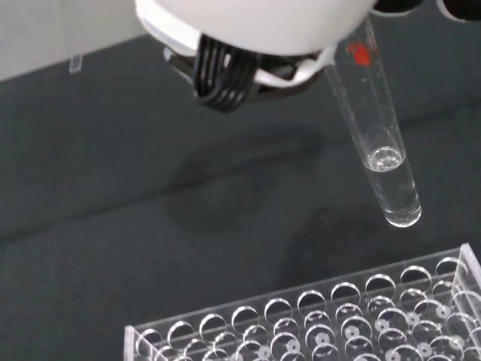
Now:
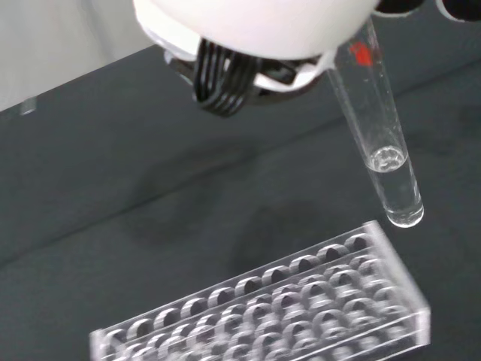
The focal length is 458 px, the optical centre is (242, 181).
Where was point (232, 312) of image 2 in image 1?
[281, 326]
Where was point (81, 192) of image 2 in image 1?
[123, 164]
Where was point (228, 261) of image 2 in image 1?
[279, 265]
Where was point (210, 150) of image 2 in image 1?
[268, 136]
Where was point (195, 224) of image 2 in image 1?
[244, 217]
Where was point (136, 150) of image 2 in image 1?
[186, 125]
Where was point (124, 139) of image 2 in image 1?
[174, 112]
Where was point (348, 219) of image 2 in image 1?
[424, 238]
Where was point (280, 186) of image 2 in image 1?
[345, 187]
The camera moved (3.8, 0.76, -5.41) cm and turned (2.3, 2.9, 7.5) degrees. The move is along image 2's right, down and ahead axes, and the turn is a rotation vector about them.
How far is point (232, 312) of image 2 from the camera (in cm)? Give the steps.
Match in image 1: (281, 326)
Lens distortion: small
With the camera's turn undone = (281, 326) rotated by (-2.3, -2.9, -7.5) degrees = (278, 341)
Shift in x = 278 − 232 = 46 px
Pixels from centre = 278 − 242 = 36 px
Depth = (focal length × move right − pixels from centre × move ahead) ÷ shift = (458 × 3.8 − 36 × (-5.41)) ÷ 46 = (1740.4 − (-194.76)) ÷ 46 = 1935.16 ÷ 46 = 42.1 cm
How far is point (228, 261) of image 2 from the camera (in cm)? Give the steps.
Match in image 1: (279, 265)
Lens distortion: small
With the camera's turn undone = (279, 265) rotated by (-2.3, -2.9, -7.5) degrees = (268, 280)
Shift in x = 268 − 228 = 40 px
Pixels from centre = 268 − 242 = 26 px
Depth = (focal length × move right − pixels from centre × move ahead) ÷ shift = (458 × 3.8 − 26 × (-5.41)) ÷ 40 = (1740.4 − (-140.66)) ÷ 40 = 1881.06 ÷ 40 = 47.0 cm
